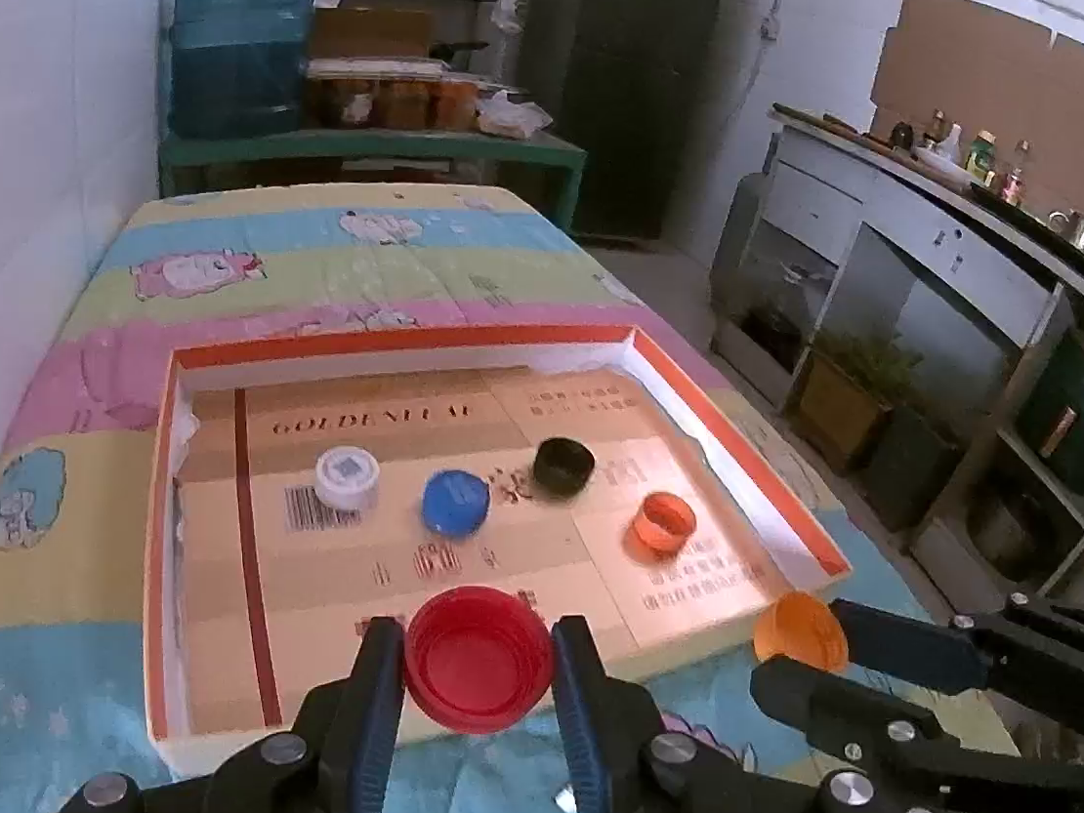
compared to the red cap at (479, 653), is the blue cap at (457, 495) farther from or closer to the camera?
Farther.

To drag the red cap at (479, 653) across to the black cap at (565, 464), does it go up or down in the image?
Up.

To get the white cap at (343, 472) onto the red cap at (479, 653), is the required image direction down or up?
Down.

On the screen, to get to the blue cap at (457, 495), which vertical direction does the red cap at (479, 653) need to take?
Up.

